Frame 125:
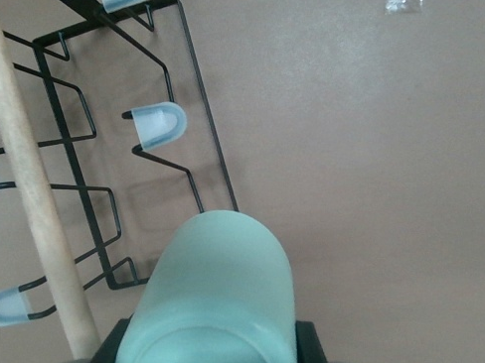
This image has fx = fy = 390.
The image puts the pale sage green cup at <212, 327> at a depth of 11 cm.
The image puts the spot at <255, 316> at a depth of 11 cm.
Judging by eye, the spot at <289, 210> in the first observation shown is 34 cm from the camera.
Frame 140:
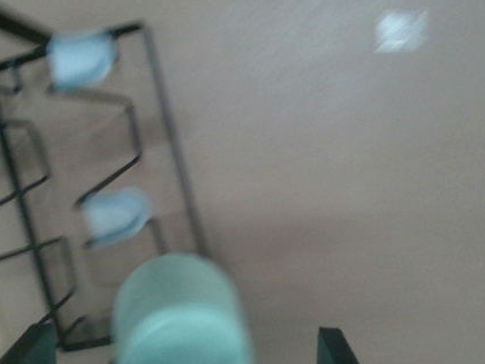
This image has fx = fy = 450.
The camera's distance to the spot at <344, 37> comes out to 32 cm.
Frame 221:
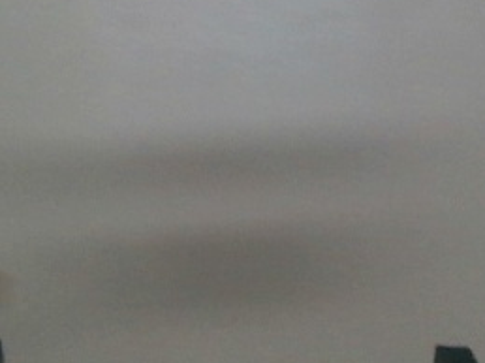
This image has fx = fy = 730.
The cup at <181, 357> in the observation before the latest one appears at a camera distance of 19 cm.
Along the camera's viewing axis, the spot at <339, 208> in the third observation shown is 52 cm out.
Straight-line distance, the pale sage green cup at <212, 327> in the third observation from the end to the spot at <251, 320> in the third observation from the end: 1 cm.
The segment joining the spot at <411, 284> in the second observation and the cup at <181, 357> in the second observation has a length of 21 cm.
